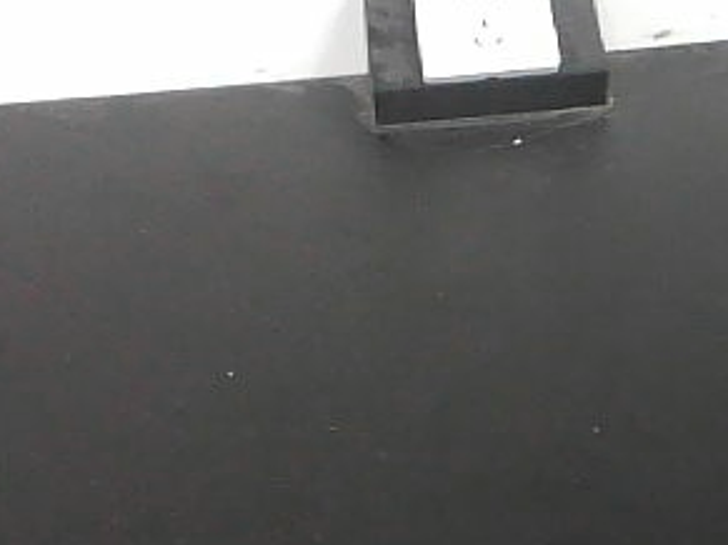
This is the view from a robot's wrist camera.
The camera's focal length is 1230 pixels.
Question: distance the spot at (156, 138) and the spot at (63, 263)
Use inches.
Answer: About 6.0 in

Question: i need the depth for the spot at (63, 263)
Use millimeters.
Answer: About 647 mm

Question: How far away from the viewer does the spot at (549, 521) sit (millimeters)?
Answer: About 451 mm

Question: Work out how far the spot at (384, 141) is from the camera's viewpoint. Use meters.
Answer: About 0.752 m

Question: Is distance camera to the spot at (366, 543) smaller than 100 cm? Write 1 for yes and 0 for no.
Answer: 1

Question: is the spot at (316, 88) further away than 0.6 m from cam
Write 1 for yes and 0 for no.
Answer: 1

